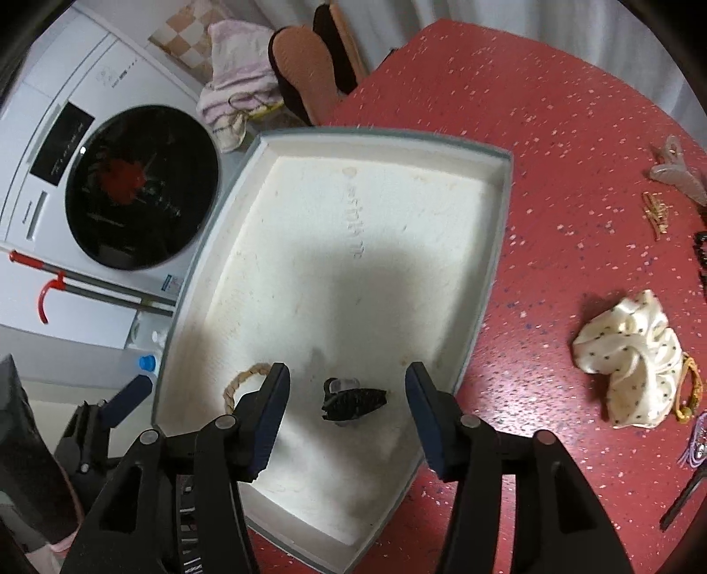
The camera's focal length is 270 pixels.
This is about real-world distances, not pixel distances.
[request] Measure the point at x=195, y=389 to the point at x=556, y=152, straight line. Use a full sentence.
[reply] Going straight from the point at x=195, y=389 to the point at x=556, y=152 covers 37.2 cm.
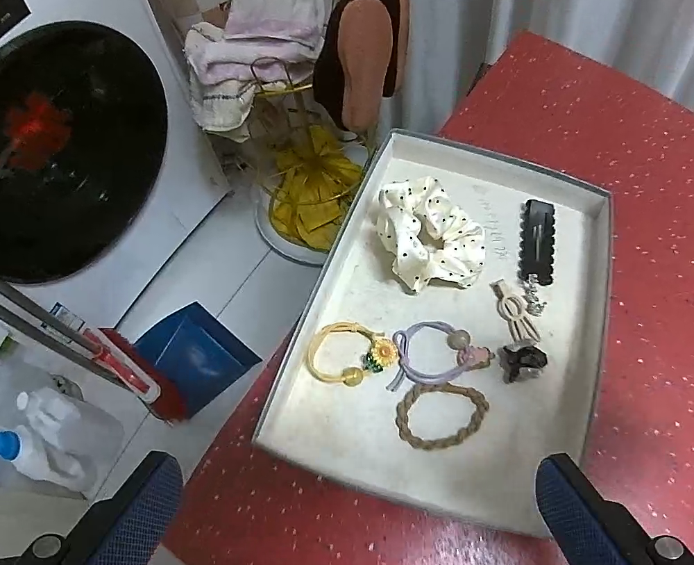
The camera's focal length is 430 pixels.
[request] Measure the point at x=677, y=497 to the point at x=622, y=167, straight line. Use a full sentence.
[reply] Going straight from the point at x=677, y=497 to the point at x=622, y=167 covers 33.7 cm.
